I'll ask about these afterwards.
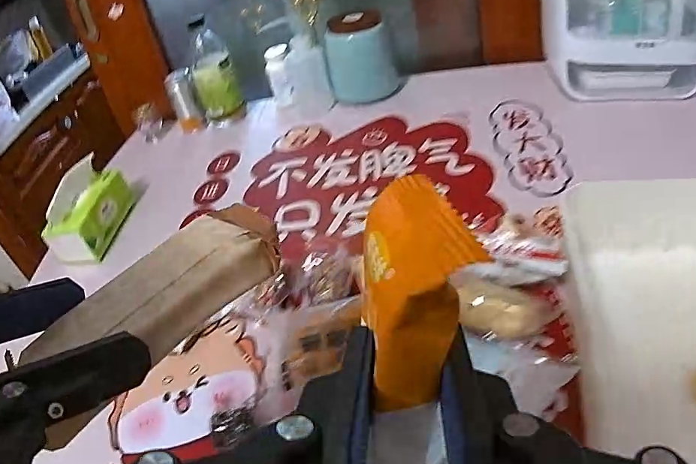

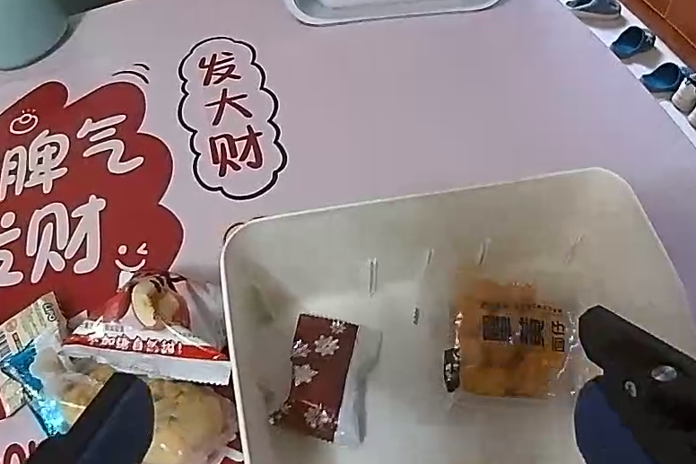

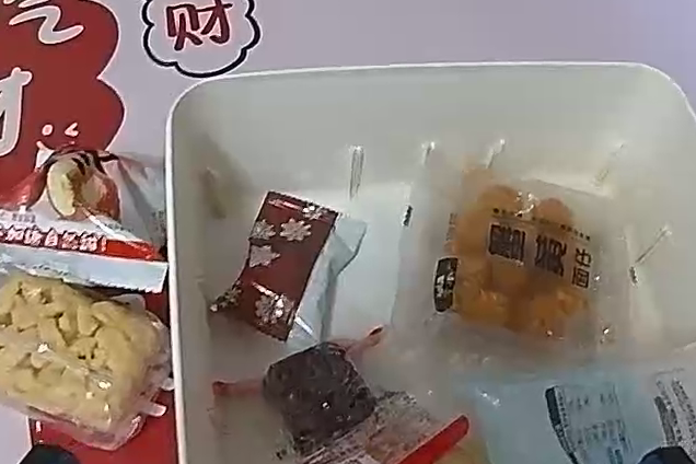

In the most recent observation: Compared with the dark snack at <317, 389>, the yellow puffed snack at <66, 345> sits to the left in the photo.
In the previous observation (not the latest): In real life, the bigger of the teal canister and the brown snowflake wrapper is the teal canister.
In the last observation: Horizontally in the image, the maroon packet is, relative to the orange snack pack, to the left.
